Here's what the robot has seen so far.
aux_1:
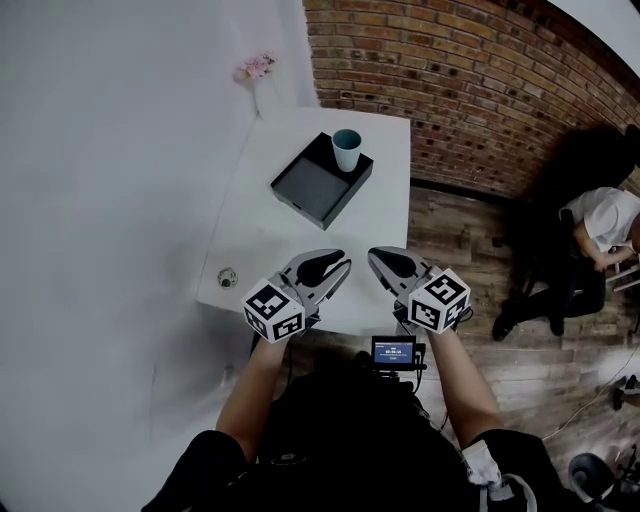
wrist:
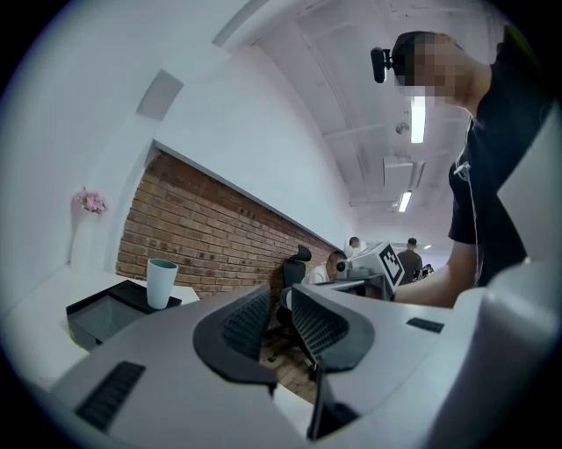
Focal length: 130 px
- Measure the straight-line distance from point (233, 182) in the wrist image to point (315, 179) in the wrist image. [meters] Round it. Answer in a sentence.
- Measured in 3D, the distance from point (233, 182) in the wrist image to point (315, 179) in the wrist image is 1.2 m.
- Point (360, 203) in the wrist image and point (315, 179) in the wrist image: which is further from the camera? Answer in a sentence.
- Between point (360, 203) in the wrist image and point (315, 179) in the wrist image, the more distant from the lens is point (360, 203) in the wrist image.
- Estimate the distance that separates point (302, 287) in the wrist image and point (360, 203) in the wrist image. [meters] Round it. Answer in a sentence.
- Measured point to point, point (302, 287) in the wrist image and point (360, 203) in the wrist image are 3.9 m apart.
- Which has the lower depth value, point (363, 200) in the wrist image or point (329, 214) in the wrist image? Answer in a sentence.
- Of point (363, 200) in the wrist image and point (329, 214) in the wrist image, the one in front from the camera's view is point (329, 214) in the wrist image.
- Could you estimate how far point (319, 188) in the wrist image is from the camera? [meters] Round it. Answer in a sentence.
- The camera sees point (319, 188) in the wrist image at a depth of 1.8 m.
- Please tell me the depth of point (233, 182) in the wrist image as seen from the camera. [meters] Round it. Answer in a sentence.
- The camera depth at point (233, 182) in the wrist image is 0.8 m.
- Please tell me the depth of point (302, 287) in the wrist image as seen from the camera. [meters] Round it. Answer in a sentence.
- The distance from the camera to point (302, 287) in the wrist image is 0.1 m.
